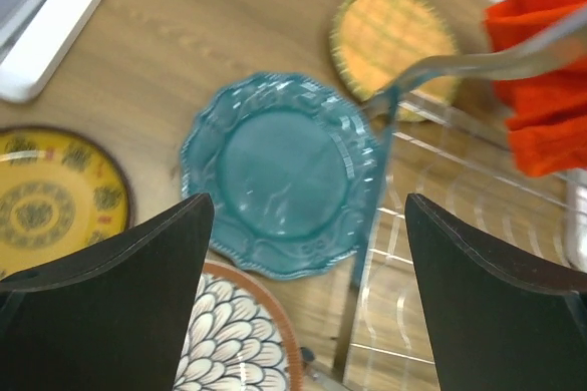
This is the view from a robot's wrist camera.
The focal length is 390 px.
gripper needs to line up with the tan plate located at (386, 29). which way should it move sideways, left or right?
right
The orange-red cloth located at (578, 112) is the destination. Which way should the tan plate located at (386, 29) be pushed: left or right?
right
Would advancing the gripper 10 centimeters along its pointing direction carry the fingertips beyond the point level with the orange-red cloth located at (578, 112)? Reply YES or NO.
NO
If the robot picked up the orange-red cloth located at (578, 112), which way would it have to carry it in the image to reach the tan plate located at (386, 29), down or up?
up
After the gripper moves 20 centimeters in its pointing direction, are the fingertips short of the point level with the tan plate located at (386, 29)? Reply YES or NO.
YES
